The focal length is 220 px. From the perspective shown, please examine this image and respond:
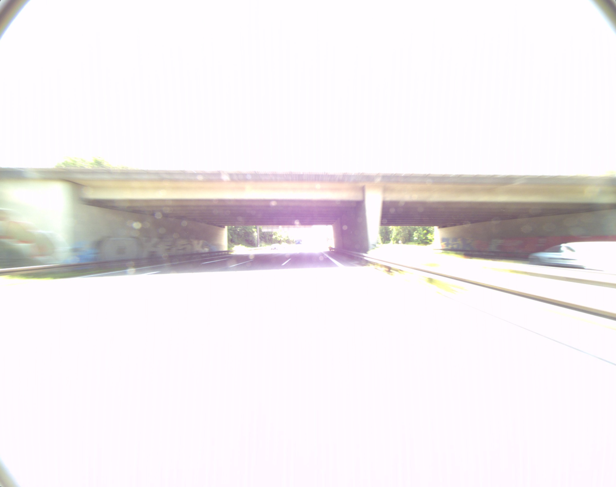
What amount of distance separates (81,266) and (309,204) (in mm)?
16016

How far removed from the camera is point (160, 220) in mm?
23334

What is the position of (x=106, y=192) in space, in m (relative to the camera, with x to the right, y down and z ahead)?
(-14.60, -3.84, 15.56)

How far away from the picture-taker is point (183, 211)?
23.9 m

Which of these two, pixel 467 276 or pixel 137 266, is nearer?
pixel 467 276

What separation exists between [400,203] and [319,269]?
11.2 m

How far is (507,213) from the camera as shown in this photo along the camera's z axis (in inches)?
1026

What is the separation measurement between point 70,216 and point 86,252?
107 inches

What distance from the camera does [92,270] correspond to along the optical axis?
15854 millimetres

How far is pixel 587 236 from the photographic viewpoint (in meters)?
20.1

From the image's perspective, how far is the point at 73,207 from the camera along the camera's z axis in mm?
14799

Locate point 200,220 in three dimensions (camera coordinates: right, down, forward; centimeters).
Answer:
(-1636, -380, 3271)

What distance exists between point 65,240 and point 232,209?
11.7 metres

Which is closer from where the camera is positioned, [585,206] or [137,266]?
[137,266]

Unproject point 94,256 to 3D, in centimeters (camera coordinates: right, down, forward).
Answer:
(-1608, 78, 1619)

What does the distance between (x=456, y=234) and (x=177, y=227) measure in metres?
43.8

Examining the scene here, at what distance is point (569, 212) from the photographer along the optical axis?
74.0ft

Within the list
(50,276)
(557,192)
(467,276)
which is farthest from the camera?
(557,192)

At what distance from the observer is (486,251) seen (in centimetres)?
2947

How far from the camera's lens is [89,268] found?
1584 centimetres

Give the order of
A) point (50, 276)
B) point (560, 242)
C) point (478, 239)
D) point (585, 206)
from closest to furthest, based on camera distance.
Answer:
point (50, 276), point (585, 206), point (560, 242), point (478, 239)

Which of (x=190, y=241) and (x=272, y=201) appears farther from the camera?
(x=190, y=241)

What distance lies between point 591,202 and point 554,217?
5710 mm
